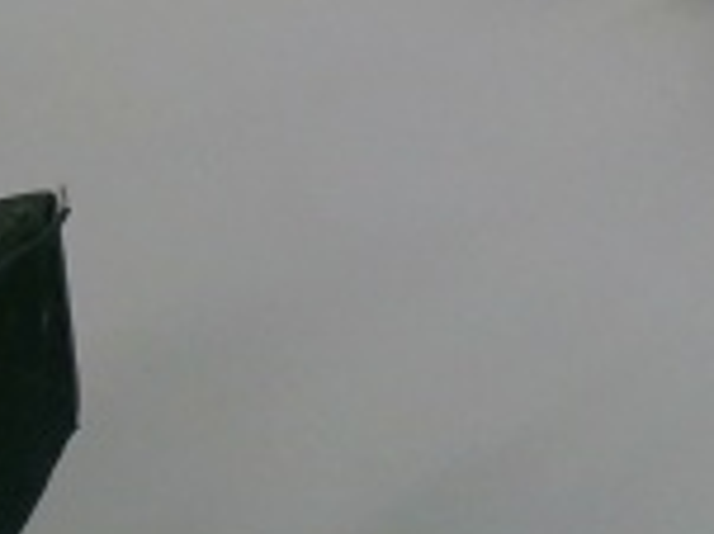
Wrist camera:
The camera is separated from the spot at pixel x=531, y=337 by 23.3 centimetres.
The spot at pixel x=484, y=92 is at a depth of 29.3 centimetres.
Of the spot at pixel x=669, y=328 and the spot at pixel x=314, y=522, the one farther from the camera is the spot at pixel x=669, y=328.
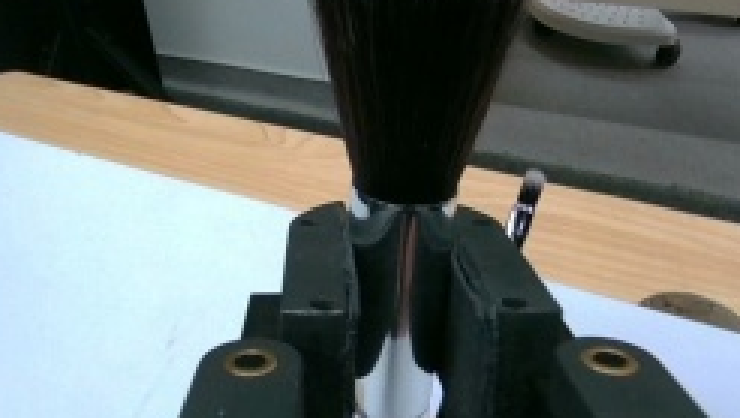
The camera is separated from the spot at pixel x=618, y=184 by 135.6 centimetres.
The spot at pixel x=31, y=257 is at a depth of 32.2 centimetres.
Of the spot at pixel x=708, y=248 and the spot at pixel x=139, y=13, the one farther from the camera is the spot at pixel x=139, y=13.
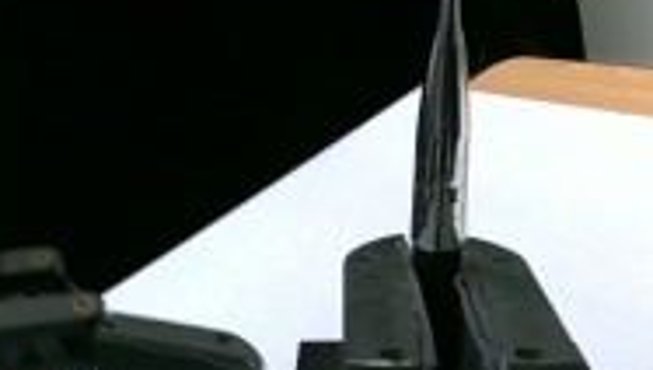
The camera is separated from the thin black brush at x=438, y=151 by 10.3 centimetres.
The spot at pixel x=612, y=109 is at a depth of 54.7 centimetres.
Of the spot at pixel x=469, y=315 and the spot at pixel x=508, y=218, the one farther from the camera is the spot at pixel x=508, y=218.
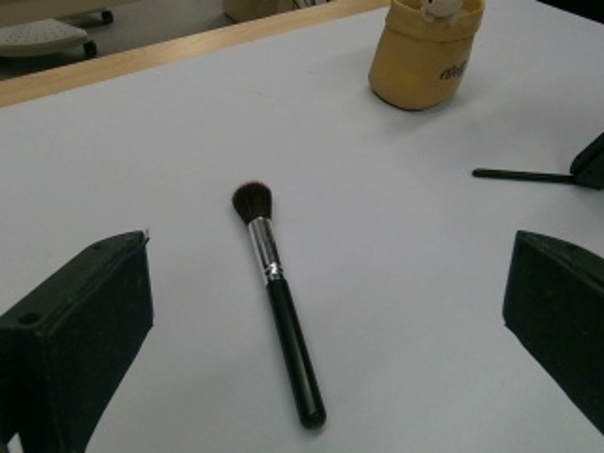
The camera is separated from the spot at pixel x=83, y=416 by 6.7 centimetres.
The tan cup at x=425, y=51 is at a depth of 32.1 centimetres.
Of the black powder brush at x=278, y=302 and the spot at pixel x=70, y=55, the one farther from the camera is the spot at pixel x=70, y=55.
